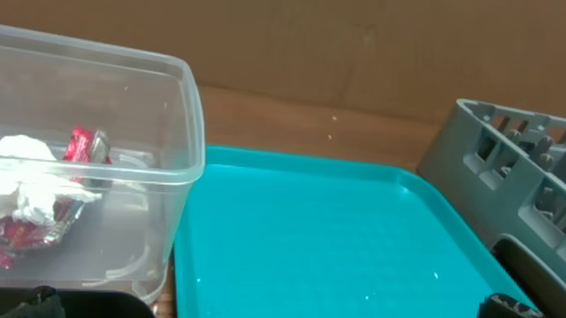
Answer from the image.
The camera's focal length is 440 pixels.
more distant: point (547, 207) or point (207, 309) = point (547, 207)
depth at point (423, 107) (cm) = 71.8
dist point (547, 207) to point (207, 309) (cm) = 33.0
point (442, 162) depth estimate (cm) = 53.4
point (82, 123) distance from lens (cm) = 38.5
